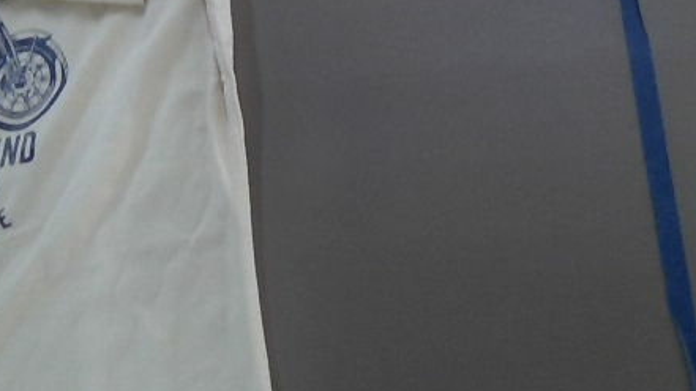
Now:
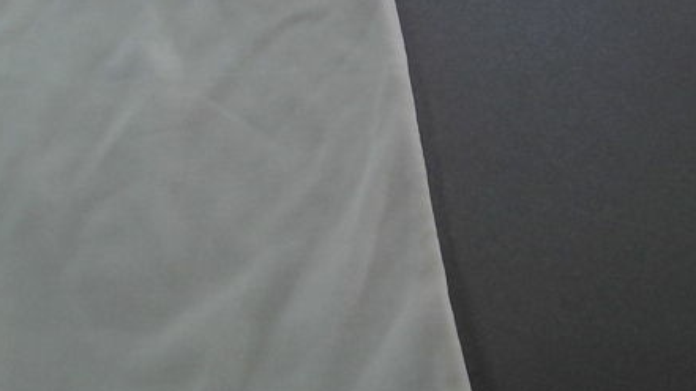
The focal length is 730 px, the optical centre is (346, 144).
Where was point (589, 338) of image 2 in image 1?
out of view
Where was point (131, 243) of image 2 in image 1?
out of view
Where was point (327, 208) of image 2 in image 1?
out of view
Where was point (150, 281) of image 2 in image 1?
out of view
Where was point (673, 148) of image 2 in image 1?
out of view
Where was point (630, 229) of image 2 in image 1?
out of view
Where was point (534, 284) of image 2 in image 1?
out of view
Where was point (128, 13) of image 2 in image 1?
[81, 372]
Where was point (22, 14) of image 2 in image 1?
[10, 374]
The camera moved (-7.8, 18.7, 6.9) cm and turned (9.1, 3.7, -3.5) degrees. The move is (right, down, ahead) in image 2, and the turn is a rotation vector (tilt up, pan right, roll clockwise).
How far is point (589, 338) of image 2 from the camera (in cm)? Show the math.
In image 1: out of view, so can't triangulate
Depth by eye ≈ 18.4 cm
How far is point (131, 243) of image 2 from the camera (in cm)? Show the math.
In image 1: out of view, so can't triangulate
Depth by eye ≈ 19.9 cm
